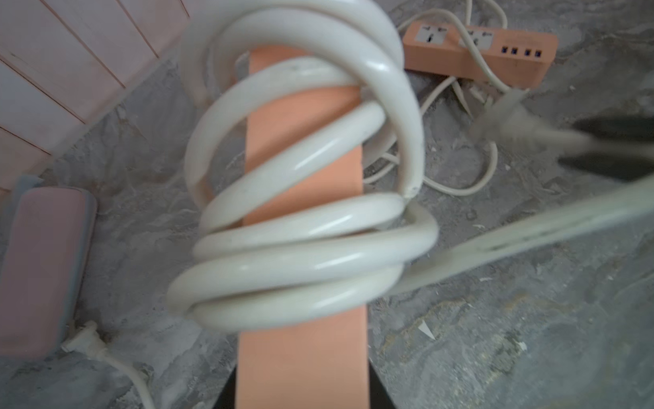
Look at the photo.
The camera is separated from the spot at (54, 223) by 26.6 centimetres.
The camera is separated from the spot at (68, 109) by 32.4 centimetres.
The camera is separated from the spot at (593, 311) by 29.8 centimetres.
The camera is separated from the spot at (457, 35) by 32.9 centimetres.
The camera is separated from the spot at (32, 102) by 28.9 centimetres.
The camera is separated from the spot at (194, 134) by 6.9 centimetres.
